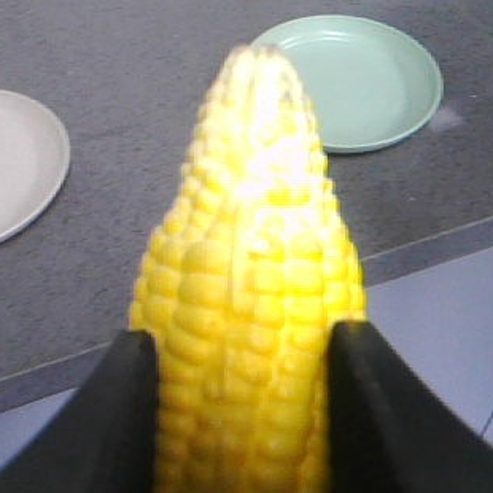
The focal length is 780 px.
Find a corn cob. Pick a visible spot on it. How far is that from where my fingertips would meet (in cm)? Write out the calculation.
Where the fingertips would meet: at (243, 377), depth ≈ 12.0 cm
Corn cob: at (250, 274), depth ≈ 11.4 cm
Ahead = object depth − fingertip depth = 11.4 − 12.0 = -0.6 cm
Right of the fingertips ≈ 0.1 cm
Down from the fingertips ≈ -1.7 cm
Distance = √(ahead² + right² + down²) = √((-0.6)² + 0.1² + (-1.7)²) = 1.8 cm
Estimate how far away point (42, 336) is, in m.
0.592
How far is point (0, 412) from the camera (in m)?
0.598
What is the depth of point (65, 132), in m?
0.706
